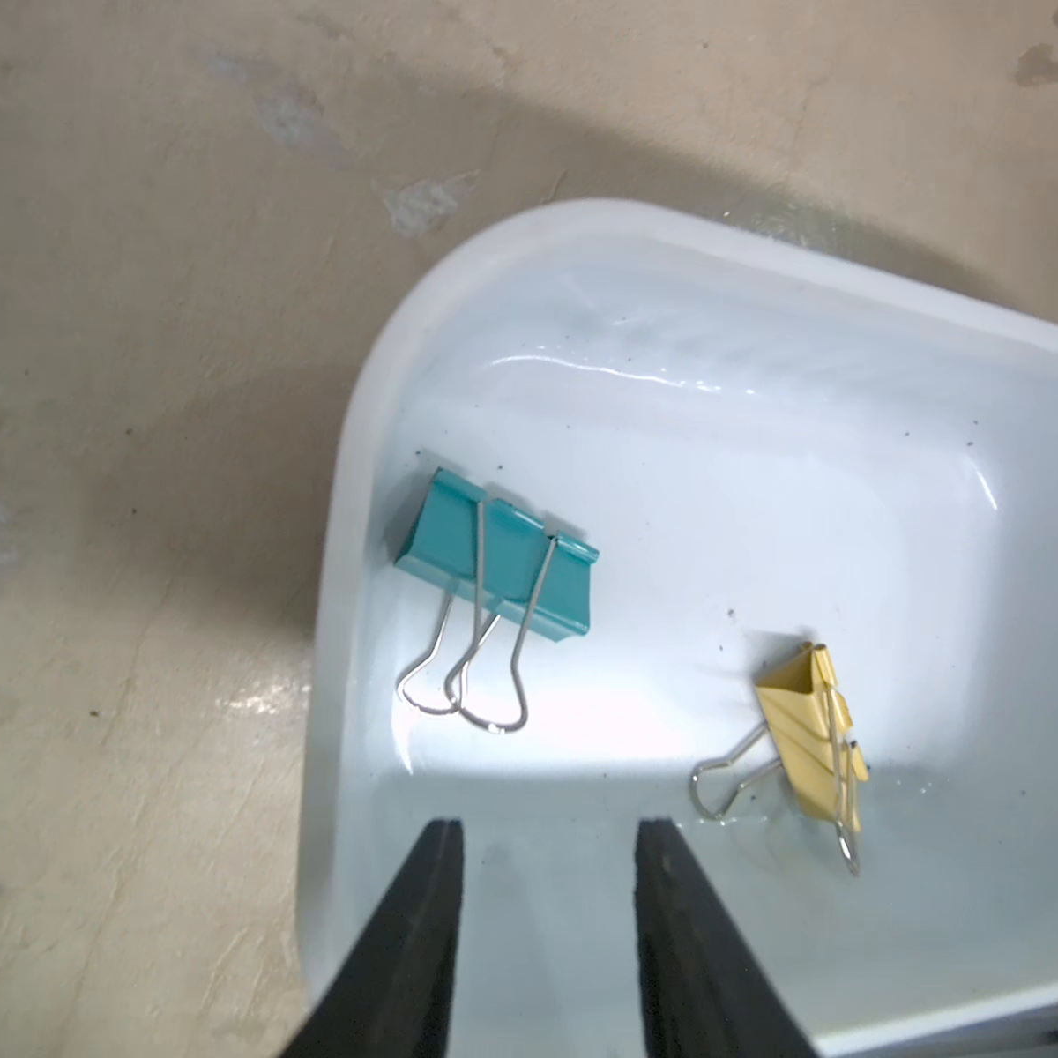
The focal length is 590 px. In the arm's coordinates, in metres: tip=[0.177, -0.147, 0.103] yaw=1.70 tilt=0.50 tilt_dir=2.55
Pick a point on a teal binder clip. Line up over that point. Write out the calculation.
Teal binder clip: pixel (500, 573)
Going straight down, the gripper lands at: (462, 679)
Error right in the image ≈ 0.007 m
Error up in the image ≈ 0.030 m
Image right, in the arm's axes = (cos(yaw), sin(yaw)) = (cos(1.70), sin(1.70)) = (-0.129, 0.992)
Image up, in the arm's axes = (-sin(yaw), cos(yaw)) = (-0.992, -0.129)
Move = error right × image right + error up × image up = 0.007 × (-0.129, 0.992) + 0.030 × (-0.992, -0.129) = (-0.031, 0.003) m
Goal = tip + move = (0.177, -0.147) + (-0.031, 0.003) = (0.146, -0.144) m
Distance to move = √((-0.031)² + 0.003²) = 0.031 m
Lined up before the move (within 0.02 m)? 0.031 ≥ 0.02, so no
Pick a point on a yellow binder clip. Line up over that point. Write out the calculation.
Yellow binder clip: pixel (815, 734)
Going straight down, the gripper lands at: (462, 679)
Error right in the image ≈ 0.110 m
Error up in the image ≈ -0.025 m
Image right, in the arm's axes = (cos(yaw), sin(yaw)) = (cos(1.70), sin(1.70)) = (-0.129, 0.992)
Image up, in the arm's axes = (-sin(yaw), cos(yaw)) = (-0.992, -0.129)
Move = error right × image right + error up × image up = 0.110 × (-0.129, 0.992) + (-0.025) × (-0.992, -0.129) = (0.011, 0.112) m
Goal = tip + move = (0.177, -0.147) + (0.011, 0.112) = (0.188, -0.035) m
Distance to move = √(0.011² + 0.112²) = 0.113 m
Lined up before the move (within 0.02 m)? 0.113 ≥ 0.02, so no
